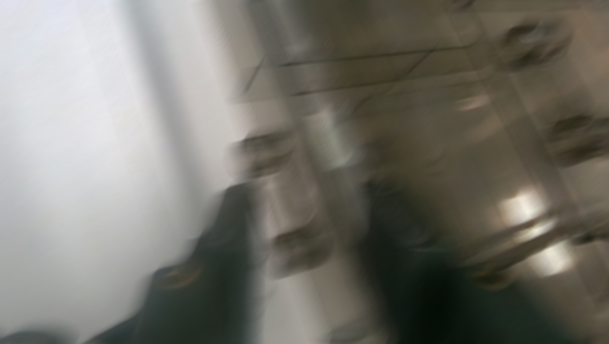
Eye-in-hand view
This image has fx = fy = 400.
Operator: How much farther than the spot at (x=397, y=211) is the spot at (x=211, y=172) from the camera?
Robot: About 0.061 metres.
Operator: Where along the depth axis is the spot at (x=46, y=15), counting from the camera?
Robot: About 0.142 metres.
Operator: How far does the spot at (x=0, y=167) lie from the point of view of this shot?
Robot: About 0.119 metres.
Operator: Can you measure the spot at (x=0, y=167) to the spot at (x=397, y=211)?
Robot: About 0.122 metres.
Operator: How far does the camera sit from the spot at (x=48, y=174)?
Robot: About 0.124 metres.
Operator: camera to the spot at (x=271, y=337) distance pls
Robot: About 0.135 metres.
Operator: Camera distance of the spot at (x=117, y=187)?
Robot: About 0.132 metres.
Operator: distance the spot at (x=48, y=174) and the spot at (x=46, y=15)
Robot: About 0.063 metres.
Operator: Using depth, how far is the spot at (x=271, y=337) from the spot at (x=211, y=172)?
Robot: About 0.063 metres.
